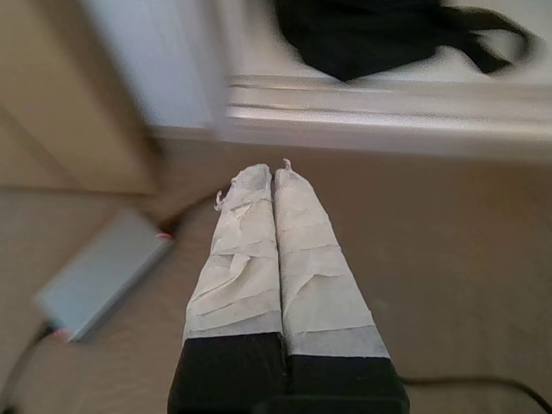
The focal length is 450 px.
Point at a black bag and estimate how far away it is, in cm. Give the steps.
Location: (366, 22)
Opposite edges: (276, 14), (500, 14)
Apparent size = 500 − 276 = 224 px
Physical size ≈ 35.9 cm
Depth = focal length × physical size / apparent size = 450 × 35.9 / 224 = 72.1 cm
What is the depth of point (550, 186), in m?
0.734
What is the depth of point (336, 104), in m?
0.769
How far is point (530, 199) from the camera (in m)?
0.731
